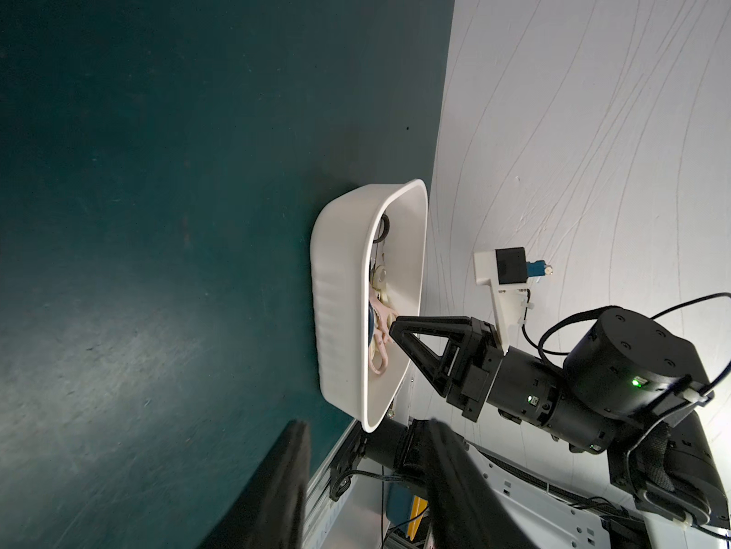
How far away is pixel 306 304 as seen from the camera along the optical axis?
29.0 cm

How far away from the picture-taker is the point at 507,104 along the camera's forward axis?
0.558 metres

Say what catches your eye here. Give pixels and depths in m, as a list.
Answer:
- storage box wall (338,295): 0.266 m
- pink handle (379,352): 0.407 m

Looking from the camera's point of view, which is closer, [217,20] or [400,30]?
[217,20]

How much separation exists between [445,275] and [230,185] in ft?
1.871

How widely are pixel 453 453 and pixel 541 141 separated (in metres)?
0.621

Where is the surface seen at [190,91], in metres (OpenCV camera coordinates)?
(-0.089, -0.087, 0.154)

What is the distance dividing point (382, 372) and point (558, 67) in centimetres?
55.9

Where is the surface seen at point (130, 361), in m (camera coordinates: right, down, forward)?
(-0.118, 0.041, 0.157)

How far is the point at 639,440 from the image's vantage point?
0.812 ft

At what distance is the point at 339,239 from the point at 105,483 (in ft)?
0.625

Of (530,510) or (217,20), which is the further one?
(530,510)

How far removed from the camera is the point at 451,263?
26.67 inches

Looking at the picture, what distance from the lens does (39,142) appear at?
11.2 centimetres

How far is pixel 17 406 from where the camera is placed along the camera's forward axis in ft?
0.402

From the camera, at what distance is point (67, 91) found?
11.5cm

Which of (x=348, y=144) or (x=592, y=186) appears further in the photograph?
(x=592, y=186)

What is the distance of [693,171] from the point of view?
47.8cm
